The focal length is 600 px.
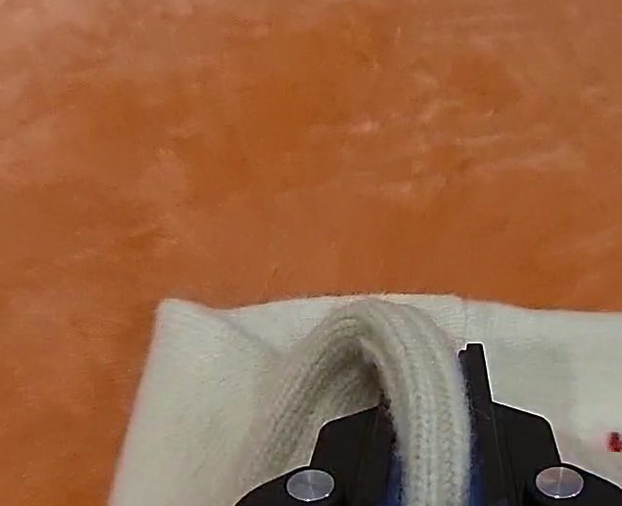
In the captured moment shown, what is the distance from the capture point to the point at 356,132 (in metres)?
0.248

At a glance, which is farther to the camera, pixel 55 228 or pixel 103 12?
pixel 103 12

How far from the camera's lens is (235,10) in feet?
0.935

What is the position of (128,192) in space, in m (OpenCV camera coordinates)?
(-0.069, -0.022, 0.216)

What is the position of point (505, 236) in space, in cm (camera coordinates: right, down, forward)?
(7.7, -0.6, 22.8)

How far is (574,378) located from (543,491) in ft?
0.341

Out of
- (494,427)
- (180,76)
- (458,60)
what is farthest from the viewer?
(458,60)

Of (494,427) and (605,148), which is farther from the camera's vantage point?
(605,148)

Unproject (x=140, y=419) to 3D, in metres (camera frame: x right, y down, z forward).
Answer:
(-0.049, 0.046, 0.160)

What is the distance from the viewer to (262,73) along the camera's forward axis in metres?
0.261

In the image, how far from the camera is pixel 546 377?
0.162 metres

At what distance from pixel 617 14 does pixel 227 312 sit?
0.334 meters

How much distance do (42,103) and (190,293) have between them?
0.115 metres

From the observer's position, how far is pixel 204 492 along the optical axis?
148mm

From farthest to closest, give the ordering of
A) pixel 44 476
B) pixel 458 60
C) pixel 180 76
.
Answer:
pixel 458 60 > pixel 180 76 > pixel 44 476

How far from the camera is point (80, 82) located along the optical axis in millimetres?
244

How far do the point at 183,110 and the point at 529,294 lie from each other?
15.8 centimetres

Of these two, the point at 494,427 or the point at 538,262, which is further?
the point at 538,262

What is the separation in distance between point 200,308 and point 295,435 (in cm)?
7.3

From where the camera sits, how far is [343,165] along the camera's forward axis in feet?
0.777

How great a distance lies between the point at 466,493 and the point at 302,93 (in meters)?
0.205

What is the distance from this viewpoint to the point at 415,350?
0.329ft

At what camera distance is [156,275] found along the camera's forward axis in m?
0.199
